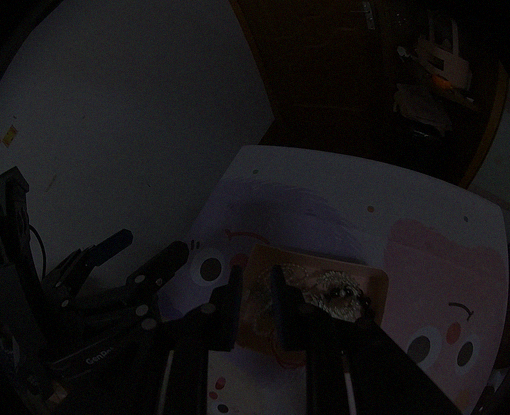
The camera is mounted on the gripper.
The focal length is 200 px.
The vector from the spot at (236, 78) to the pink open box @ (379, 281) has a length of 121.8 cm.
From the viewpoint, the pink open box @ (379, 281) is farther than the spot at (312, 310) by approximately 12.1 cm.
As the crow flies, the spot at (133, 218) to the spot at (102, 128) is 37.5 cm.
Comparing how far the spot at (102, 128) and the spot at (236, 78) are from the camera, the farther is the spot at (236, 78).
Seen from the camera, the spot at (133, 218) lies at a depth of 67.0 cm.
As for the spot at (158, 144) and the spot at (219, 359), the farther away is the spot at (158, 144).
